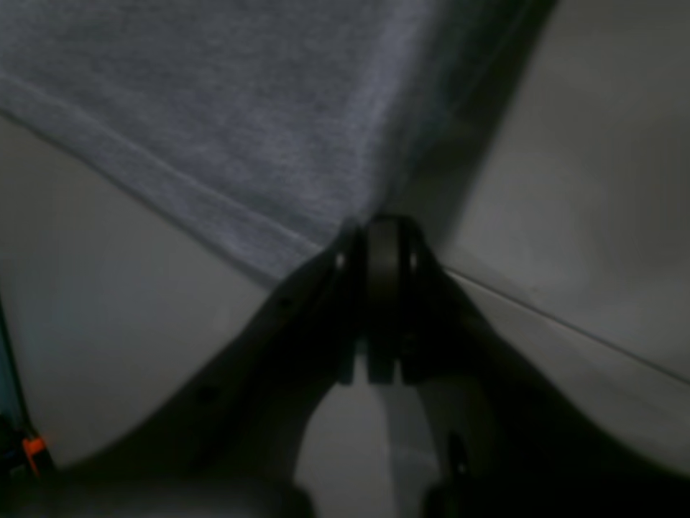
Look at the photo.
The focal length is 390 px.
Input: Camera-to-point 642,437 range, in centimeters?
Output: ~8.9 cm
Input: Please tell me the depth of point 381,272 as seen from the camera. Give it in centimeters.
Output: ~9.1 cm
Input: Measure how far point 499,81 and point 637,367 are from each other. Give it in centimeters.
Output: ~7.3 cm
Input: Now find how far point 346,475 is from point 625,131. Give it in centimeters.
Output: ~15.1 cm
